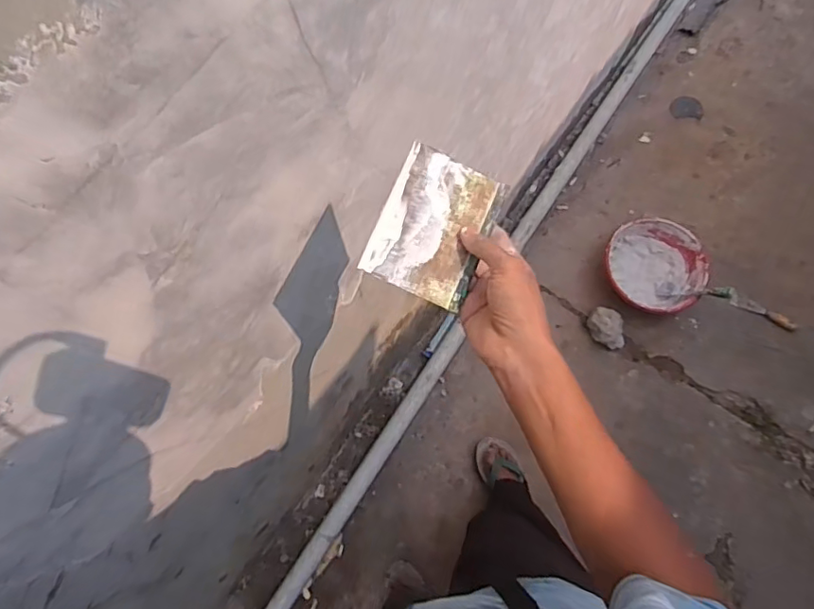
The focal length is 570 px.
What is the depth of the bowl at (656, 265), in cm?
147.3
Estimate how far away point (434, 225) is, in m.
0.460
